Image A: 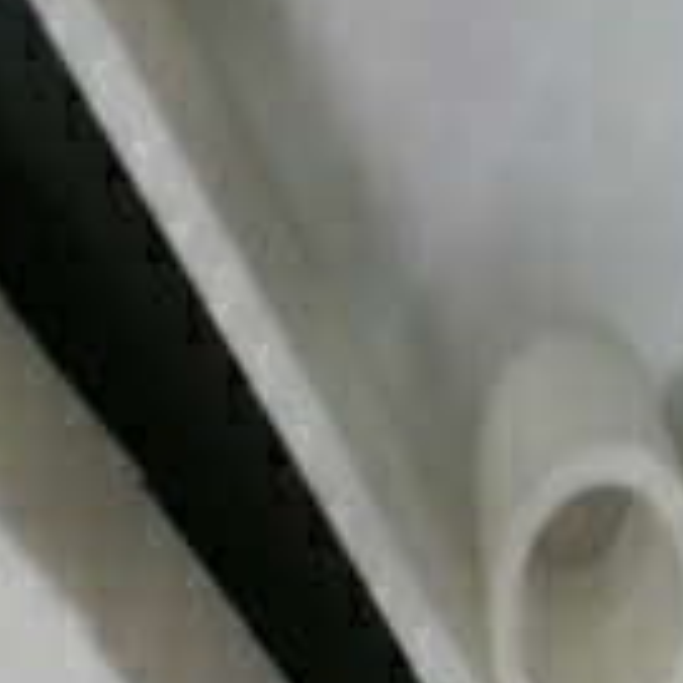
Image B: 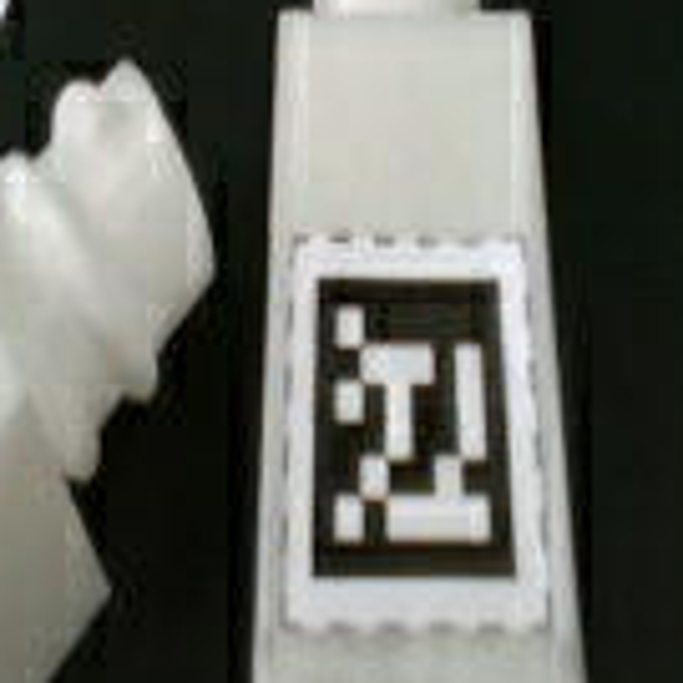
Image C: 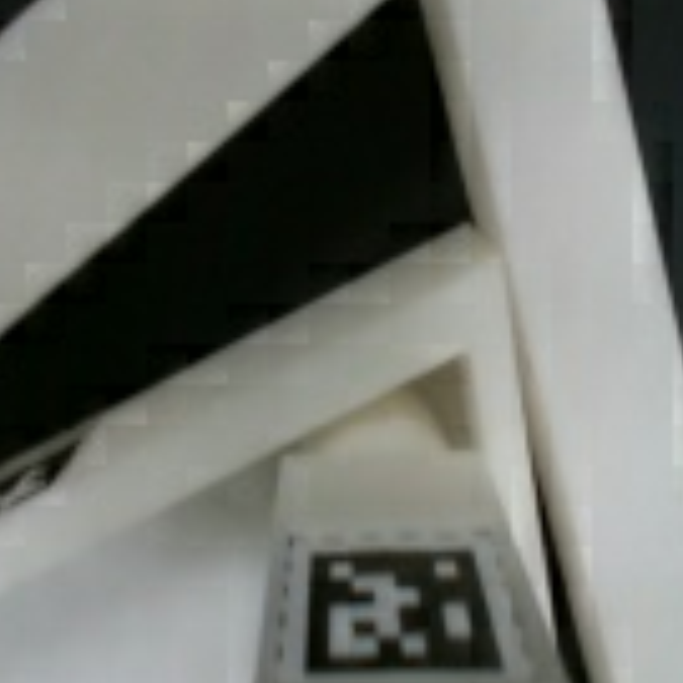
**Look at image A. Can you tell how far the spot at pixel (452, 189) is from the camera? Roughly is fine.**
13 centimeters

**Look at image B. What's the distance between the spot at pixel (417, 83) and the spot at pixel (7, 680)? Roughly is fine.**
7 centimeters

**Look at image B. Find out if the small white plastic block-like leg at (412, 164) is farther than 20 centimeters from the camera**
No

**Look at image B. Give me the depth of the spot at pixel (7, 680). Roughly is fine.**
10 centimeters

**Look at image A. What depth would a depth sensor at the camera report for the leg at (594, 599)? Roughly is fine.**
15 centimeters

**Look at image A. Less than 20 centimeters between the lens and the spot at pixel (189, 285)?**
Yes

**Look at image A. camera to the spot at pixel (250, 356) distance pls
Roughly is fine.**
11 centimeters

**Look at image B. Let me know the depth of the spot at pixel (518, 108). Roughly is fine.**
8 centimeters

